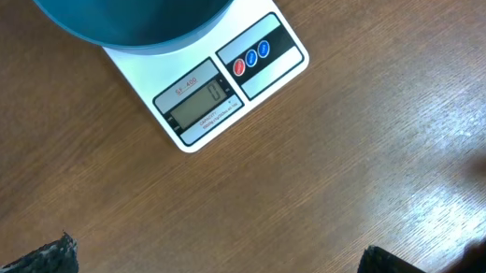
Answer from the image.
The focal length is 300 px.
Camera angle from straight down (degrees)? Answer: 6°.
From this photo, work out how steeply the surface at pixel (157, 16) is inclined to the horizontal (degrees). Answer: 5°.
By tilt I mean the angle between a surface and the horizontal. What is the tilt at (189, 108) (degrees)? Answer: 8°.
